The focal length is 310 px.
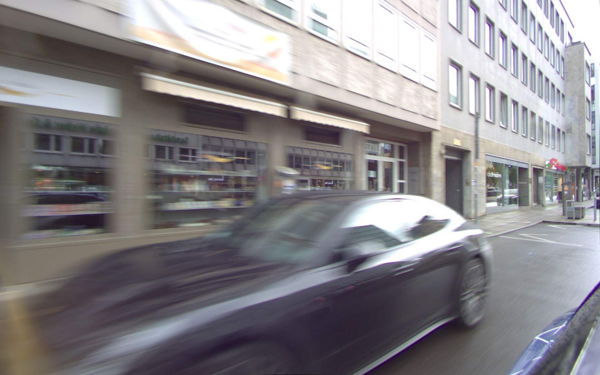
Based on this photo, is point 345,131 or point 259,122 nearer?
point 259,122

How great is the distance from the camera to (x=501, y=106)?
16712 mm

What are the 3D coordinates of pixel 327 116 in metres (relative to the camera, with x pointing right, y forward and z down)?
(0.81, 7.97, -1.67)

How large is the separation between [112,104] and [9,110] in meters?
1.31

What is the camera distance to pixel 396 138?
11540 mm

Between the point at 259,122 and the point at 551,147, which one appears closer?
the point at 259,122

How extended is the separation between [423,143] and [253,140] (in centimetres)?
774

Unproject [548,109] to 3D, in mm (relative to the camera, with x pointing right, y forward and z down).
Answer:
(19485, 23895, -5514)

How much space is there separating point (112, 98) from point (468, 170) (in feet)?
46.5

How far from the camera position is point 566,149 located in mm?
27961

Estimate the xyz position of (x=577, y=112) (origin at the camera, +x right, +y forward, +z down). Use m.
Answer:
(26.09, 28.79, -6.39)

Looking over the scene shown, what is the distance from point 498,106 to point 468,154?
459 centimetres

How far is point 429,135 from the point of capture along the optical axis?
1186 centimetres

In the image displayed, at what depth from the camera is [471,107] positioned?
1413cm

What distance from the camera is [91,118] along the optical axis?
4964mm

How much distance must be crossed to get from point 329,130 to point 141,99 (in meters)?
4.98

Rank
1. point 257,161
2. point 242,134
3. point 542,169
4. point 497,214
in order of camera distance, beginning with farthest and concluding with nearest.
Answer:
point 542,169 > point 497,214 > point 257,161 > point 242,134

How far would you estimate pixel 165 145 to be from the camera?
1199cm

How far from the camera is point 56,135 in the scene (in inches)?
388

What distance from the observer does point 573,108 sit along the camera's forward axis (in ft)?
95.1

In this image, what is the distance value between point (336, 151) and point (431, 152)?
4.66 metres

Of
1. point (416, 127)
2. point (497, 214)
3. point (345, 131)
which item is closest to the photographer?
point (345, 131)

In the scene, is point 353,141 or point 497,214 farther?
point 497,214
